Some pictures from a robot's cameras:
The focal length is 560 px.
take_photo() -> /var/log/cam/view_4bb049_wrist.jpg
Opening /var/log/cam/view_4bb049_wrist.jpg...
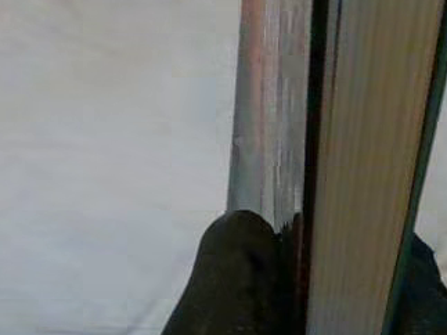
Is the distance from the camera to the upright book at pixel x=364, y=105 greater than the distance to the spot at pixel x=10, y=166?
nope
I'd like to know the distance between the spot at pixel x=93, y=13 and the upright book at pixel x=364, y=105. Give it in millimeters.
645 millimeters
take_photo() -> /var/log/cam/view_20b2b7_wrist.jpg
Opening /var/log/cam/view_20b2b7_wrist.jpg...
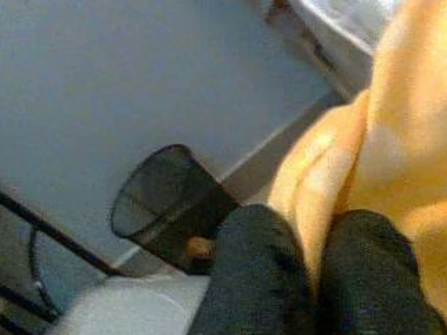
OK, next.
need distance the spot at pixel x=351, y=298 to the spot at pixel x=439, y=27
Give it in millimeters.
50 millimeters
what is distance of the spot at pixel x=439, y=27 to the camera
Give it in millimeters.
92 millimeters
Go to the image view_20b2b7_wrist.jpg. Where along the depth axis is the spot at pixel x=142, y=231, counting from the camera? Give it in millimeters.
1179 millimeters
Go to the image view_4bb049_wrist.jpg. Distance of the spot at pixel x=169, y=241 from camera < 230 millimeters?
nope
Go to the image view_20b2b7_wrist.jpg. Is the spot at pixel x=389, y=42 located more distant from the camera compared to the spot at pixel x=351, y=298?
yep
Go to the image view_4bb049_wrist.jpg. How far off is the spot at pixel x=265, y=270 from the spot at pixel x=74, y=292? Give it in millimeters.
323 millimeters
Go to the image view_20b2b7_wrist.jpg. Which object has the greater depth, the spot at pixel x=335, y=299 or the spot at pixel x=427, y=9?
the spot at pixel x=427, y=9
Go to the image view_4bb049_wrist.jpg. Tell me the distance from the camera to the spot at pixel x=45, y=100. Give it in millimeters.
512 millimeters
